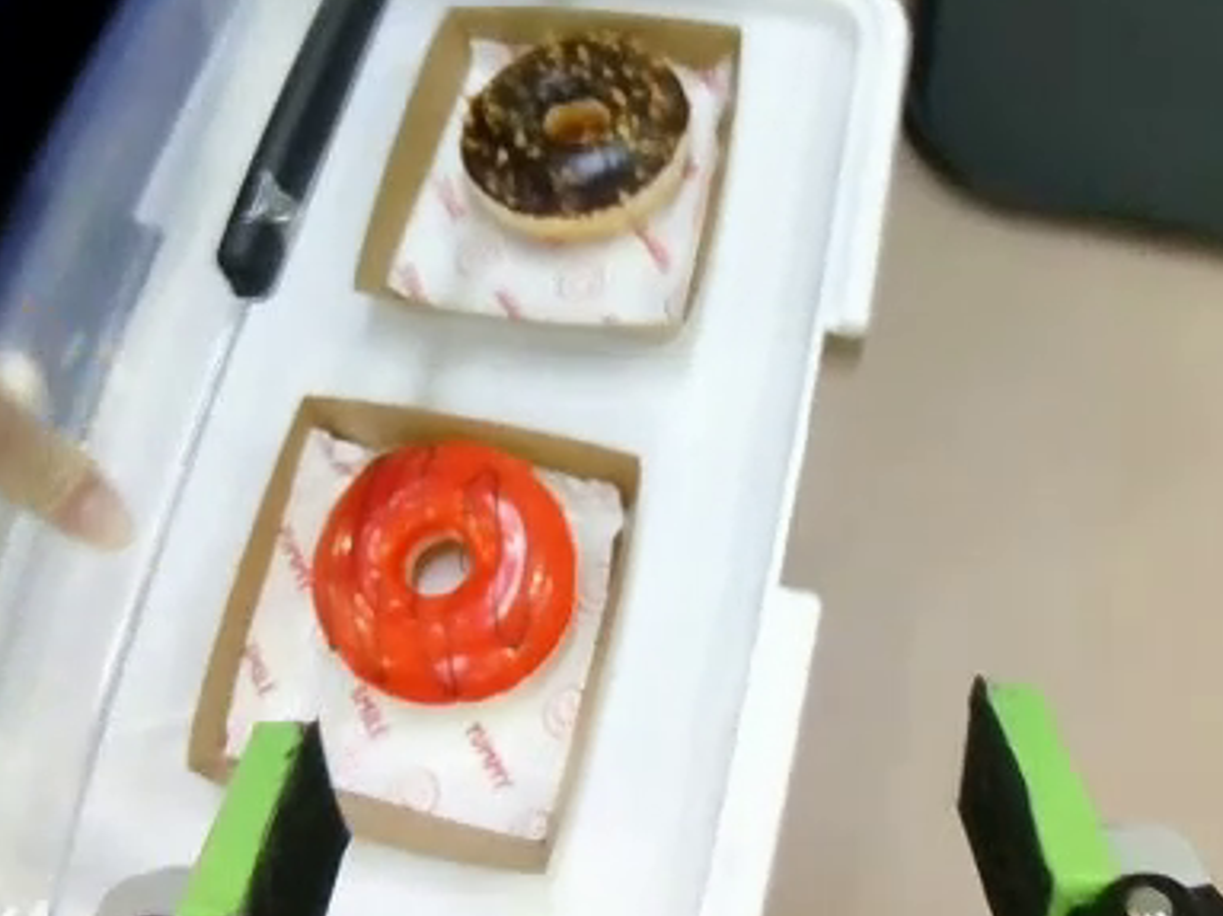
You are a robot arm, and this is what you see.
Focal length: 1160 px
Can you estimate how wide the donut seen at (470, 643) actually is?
9.0 centimeters
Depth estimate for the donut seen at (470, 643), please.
36.8 centimeters
